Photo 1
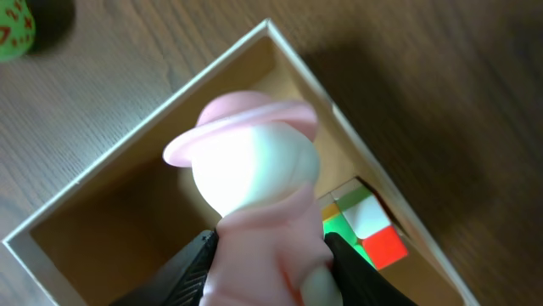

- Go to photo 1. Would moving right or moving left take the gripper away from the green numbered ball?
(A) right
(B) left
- A
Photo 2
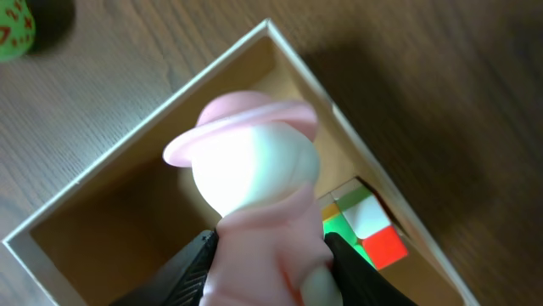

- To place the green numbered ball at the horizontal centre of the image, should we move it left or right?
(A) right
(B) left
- A
